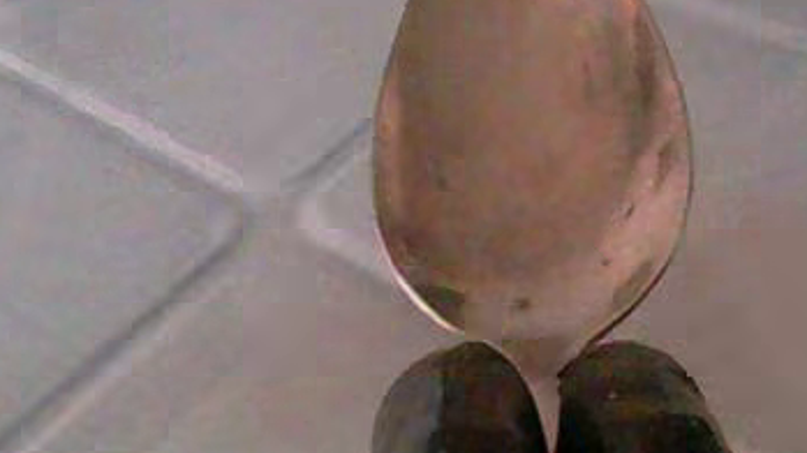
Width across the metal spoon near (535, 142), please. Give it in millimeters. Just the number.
45
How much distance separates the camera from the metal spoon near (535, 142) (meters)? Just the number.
0.113
